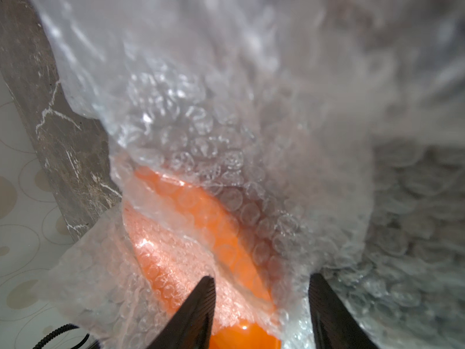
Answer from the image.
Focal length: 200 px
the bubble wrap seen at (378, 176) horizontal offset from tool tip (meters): 0.041 right
